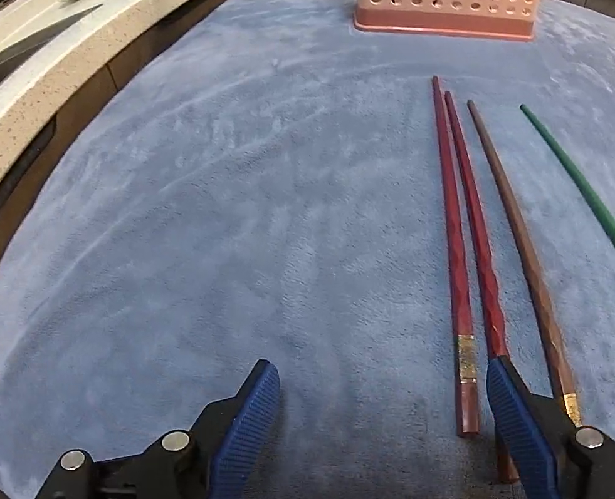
1. does the surface at (227, 339) sit further than 14 in away from the lens
True or false?
false
2. How far are the surface at (227, 339) and the surface at (58, 278) from each other?
4.7 in
3. How far is the surface at (76, 375) from me, looking through this camera?
6.1 in
4. How far back from the lens is the surface at (58, 278)?
7.5 in
5. Please identify which of the surface at (491, 109) and the surface at (214, 363) is nearest the camera.
the surface at (214, 363)
6. Give me the range from the camera to the surface at (309, 310).
6.3 in
7. Taking 10 in as the threshold, is the surface at (134, 79) beyond it from the camera? True or false?
true
